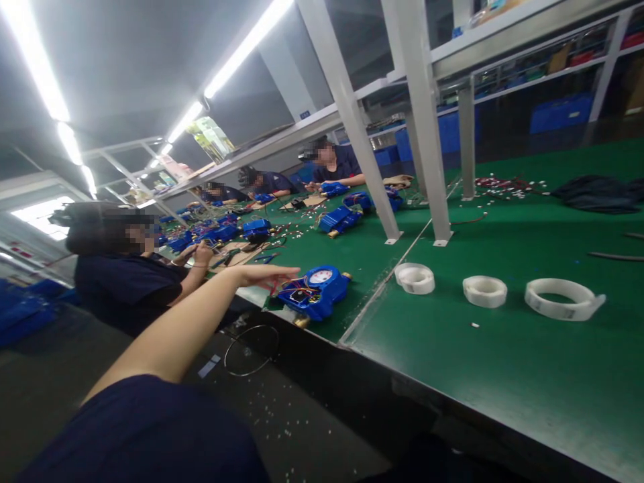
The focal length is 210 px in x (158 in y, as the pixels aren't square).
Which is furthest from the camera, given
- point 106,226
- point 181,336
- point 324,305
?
point 106,226

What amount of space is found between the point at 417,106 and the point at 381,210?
0.953 ft

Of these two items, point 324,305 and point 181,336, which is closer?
point 181,336

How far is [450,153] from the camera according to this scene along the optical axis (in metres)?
0.856

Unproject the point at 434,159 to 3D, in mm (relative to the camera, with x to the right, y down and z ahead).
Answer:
(231, -221, 436)

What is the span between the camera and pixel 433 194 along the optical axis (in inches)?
19.14

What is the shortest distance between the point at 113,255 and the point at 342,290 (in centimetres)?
86.9

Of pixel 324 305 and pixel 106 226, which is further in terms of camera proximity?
pixel 106 226

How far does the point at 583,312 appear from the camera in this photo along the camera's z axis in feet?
0.972

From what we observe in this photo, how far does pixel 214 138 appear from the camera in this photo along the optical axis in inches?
32.58

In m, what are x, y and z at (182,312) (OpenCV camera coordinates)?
(-0.199, 0.135, 0.291)

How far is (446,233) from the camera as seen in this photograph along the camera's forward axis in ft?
1.853

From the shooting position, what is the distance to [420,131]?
1.328 ft

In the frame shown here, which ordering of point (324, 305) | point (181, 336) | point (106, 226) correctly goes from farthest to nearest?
point (106, 226), point (324, 305), point (181, 336)

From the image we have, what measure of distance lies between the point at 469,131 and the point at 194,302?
0.879 m

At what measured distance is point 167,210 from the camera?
8.544 ft

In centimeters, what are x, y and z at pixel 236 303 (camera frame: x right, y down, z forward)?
(-45.3, 43.9, 108.9)

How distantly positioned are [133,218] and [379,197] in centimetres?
94.6

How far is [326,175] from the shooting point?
162.6 centimetres

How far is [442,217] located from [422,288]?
0.252m

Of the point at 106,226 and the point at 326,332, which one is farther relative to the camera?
the point at 106,226

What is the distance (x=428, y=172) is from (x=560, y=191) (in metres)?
0.471

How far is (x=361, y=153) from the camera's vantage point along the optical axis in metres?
0.492
